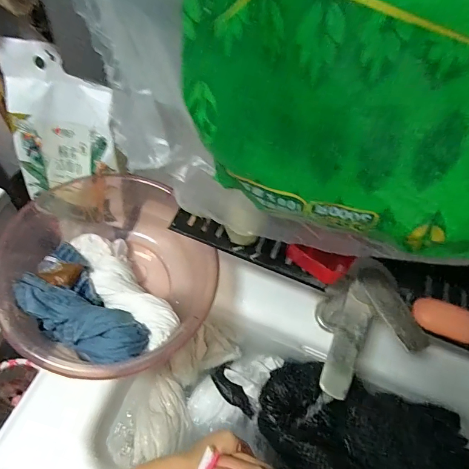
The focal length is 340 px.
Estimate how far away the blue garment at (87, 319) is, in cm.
52.8
